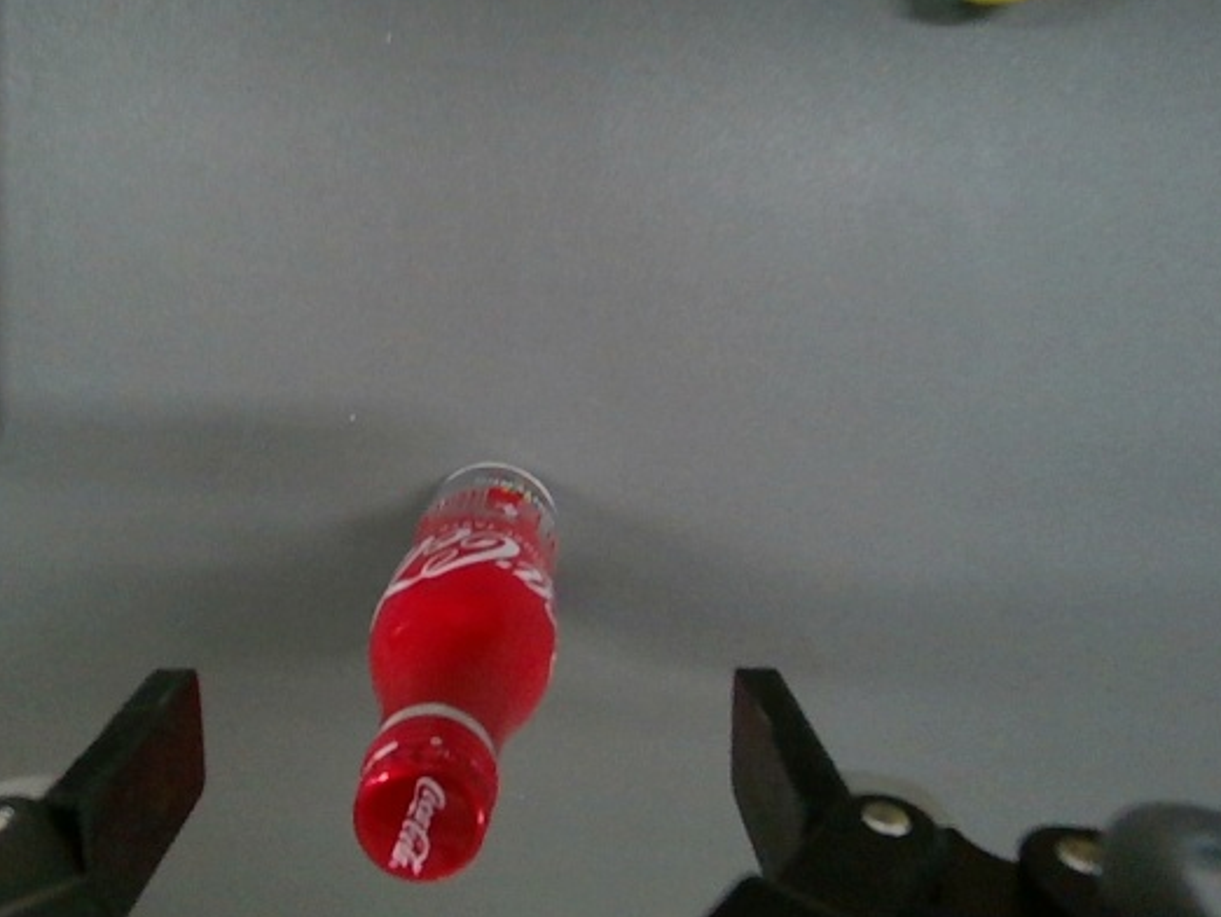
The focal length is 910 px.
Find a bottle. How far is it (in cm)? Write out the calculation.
Location: (464, 621)
Edges: (370, 664), (547, 681)
Span in pixels = √((547 - 370)² + (681 - 664)²) = 178 px
Real span ≈ 4.5 cm
Depth = focal length × real span / span in pixels = 910 × 4.5 / 178 = 23.0 cm
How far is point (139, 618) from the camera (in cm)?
36.0
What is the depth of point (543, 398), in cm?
34.7
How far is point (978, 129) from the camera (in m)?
0.331
